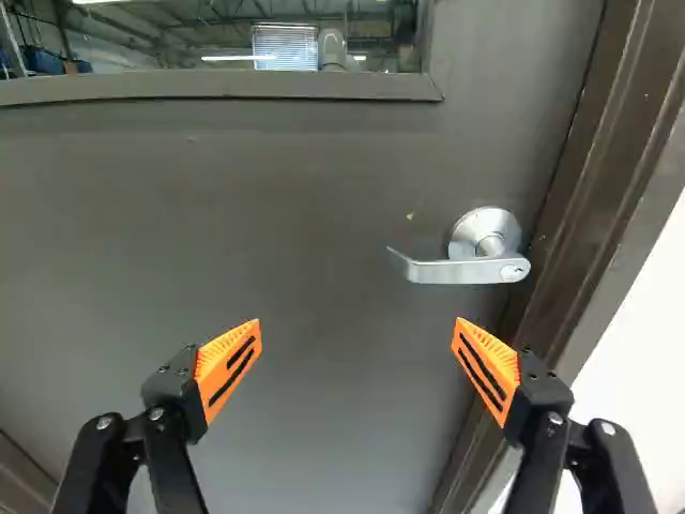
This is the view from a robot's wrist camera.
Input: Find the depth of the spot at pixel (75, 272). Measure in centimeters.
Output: Roughly 31.1 cm
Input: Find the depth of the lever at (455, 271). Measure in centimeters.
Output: Roughly 25.0 cm
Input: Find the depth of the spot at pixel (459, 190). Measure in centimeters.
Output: Roughly 28.1 cm
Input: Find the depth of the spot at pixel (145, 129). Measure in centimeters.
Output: Roughly 24.2 cm
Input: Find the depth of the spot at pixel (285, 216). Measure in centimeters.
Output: Roughly 28.7 cm
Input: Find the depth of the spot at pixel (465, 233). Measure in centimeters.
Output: Roughly 29.4 cm
